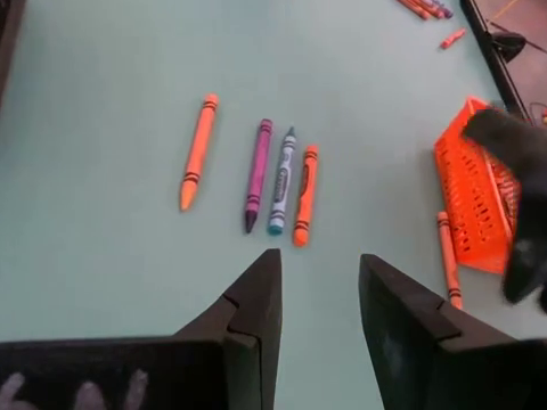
camera range to the spot at (239, 48) (centimeters) ... 30.5
lens-to-spot at (267, 391) distance (centimeters) ... 8.1
the spot at (309, 355) distance from lens (centimeters) ... 20.5
the spot at (317, 46) vs the spot at (5, 267) closest ... spot at (5, 267)
depth of the spot at (50, 336) (centimeters) ... 16.3
